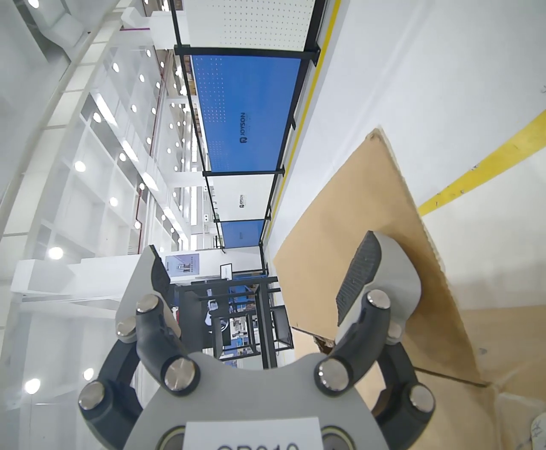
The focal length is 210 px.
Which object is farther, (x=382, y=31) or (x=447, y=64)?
(x=382, y=31)

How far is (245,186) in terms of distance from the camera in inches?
123.50

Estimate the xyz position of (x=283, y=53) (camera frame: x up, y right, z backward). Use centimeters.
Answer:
(154.7, 15.6, -168.0)

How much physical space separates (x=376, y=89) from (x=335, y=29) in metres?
0.731

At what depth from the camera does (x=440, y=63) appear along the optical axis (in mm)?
751

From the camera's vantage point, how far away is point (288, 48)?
5.448ft

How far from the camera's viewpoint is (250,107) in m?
2.067

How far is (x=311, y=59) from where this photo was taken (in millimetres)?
1756

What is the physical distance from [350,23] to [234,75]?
1.001 meters

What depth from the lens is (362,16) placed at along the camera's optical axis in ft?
3.634

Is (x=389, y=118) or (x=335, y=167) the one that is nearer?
(x=389, y=118)

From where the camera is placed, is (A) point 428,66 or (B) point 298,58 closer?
(A) point 428,66

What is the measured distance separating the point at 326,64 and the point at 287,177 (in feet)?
4.663

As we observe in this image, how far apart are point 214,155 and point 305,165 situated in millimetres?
1138

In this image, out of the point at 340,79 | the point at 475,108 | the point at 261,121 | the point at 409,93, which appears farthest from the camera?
the point at 261,121

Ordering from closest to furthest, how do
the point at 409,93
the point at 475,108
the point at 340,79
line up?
the point at 475,108 → the point at 409,93 → the point at 340,79

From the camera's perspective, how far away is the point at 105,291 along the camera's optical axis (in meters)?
3.475

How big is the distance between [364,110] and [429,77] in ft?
1.499

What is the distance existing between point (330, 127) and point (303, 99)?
0.706 metres

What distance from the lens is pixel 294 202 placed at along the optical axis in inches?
107.20

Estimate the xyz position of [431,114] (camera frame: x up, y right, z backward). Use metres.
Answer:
(0.513, 0.724, -0.833)

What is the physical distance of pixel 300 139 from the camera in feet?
7.516

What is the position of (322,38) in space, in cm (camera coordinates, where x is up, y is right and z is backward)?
(160.4, 47.2, -157.7)
